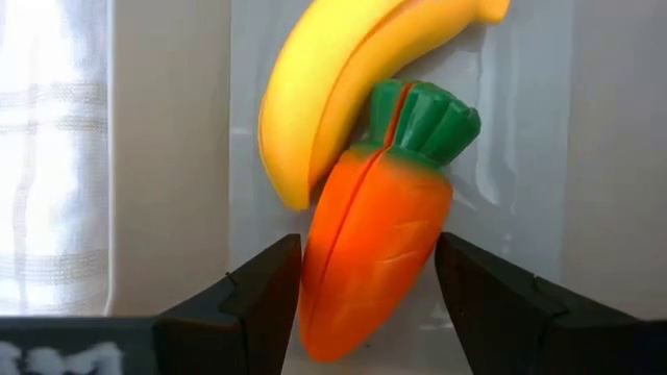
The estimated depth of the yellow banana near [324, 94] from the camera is 9.5 cm.
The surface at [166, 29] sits 13.5 cm from the camera.
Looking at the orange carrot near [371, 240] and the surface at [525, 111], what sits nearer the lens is the orange carrot near [371, 240].
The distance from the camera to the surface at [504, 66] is 11.8 cm.
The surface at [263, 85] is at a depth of 12.9 cm.
